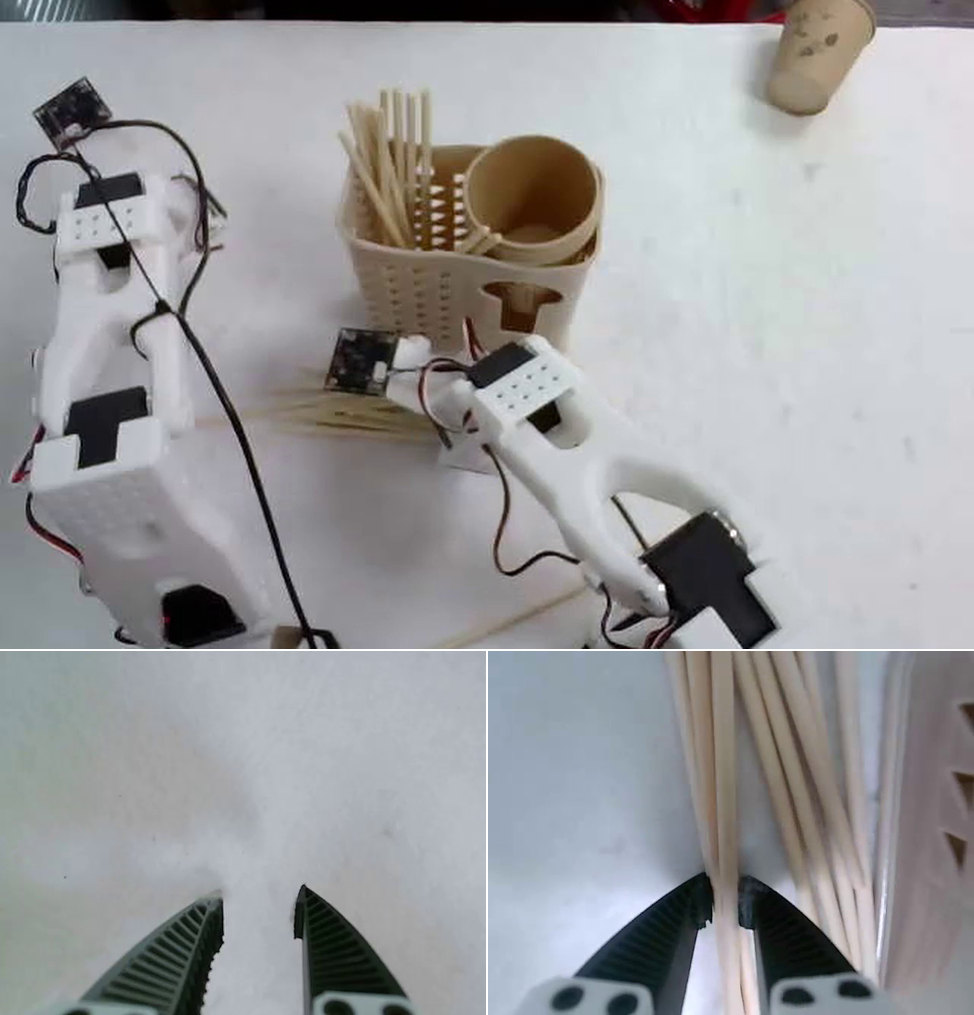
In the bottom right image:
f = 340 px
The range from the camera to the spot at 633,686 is 11.9 cm.
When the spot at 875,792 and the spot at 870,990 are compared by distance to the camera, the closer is the spot at 870,990.
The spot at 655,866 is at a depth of 14.8 cm.
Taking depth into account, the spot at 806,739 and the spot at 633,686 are 6.5 cm apart.
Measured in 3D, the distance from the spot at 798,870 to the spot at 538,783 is 10.6 cm.
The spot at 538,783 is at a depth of 12.7 cm.
